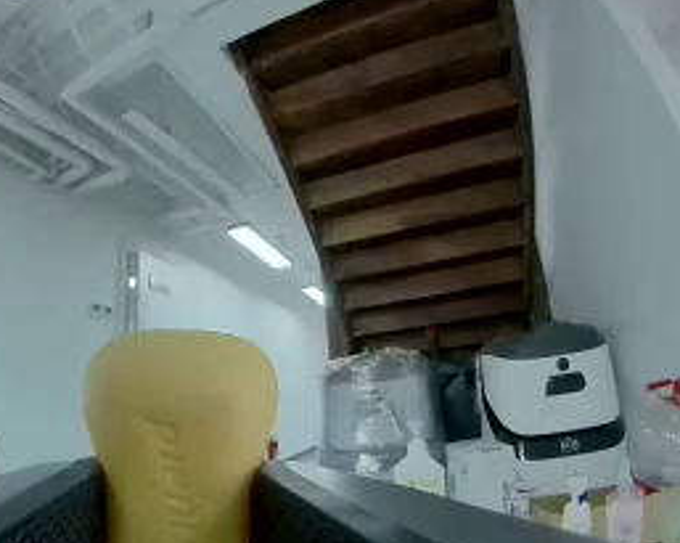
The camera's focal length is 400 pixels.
Which object has the greater depth, the soap at (181,488) or the point at (326,435)?
The point at (326,435).

Give an estimate of the distance between the point at (19,422) and the soap at (181,488). Give it in m.
2.13 m.

How far into the scene is the point at (133,157), counting from the camera? Give it in m.
2.11 m.

Which is the closer of the two, the point at (218,152) or the point at (273,70)?
The point at (273,70).

distance from camera to the point at (19,422)? Give it in m.
1.46 m.

How far is the point at (273,70) to the point at (17,305)? Give it in m.
1.76 m.

Let me know the depth of the point at (345,451). Give it in m.
1.72 m.

So how far is the point at (345,451) from the point at (326,435)? Give it in m.
0.11 m.

